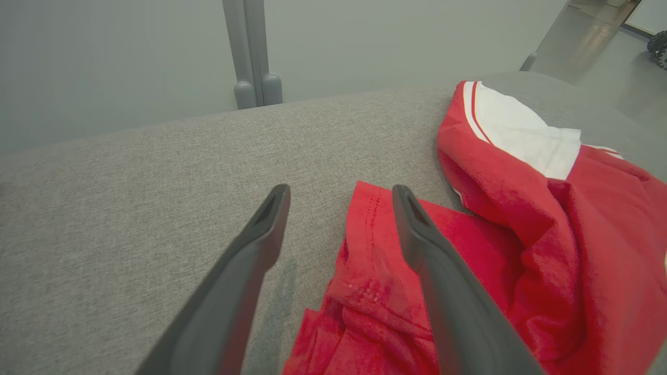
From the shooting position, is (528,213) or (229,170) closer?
(528,213)

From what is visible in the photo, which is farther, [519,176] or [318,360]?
[519,176]

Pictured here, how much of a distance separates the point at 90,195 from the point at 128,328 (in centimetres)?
10.7

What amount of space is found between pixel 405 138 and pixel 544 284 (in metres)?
0.163

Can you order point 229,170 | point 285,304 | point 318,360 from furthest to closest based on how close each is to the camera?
point 229,170
point 285,304
point 318,360

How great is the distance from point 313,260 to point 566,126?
1.160ft

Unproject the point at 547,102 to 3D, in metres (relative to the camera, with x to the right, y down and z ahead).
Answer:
(0.301, -0.109, 0.348)

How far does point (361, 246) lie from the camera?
5.50 inches

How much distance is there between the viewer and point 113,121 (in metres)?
0.475

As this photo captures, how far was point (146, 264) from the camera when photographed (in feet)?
0.467

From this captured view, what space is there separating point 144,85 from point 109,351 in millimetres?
494

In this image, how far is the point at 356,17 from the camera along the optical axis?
21.57 inches

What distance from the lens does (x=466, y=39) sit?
725 millimetres

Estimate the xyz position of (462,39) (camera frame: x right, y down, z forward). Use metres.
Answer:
(0.372, -0.405, 0.721)

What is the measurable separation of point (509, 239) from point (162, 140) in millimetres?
282

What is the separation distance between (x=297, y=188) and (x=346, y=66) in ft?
1.725

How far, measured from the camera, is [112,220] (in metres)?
0.160

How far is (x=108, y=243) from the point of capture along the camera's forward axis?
0.149 meters

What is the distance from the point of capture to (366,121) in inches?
10.49

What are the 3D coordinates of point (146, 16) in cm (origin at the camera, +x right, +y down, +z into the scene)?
(-29.8, -26.1, 39.0)

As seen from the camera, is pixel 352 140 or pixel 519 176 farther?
pixel 352 140

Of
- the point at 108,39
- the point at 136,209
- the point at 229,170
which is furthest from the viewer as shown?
the point at 108,39

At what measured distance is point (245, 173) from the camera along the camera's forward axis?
0.197 metres
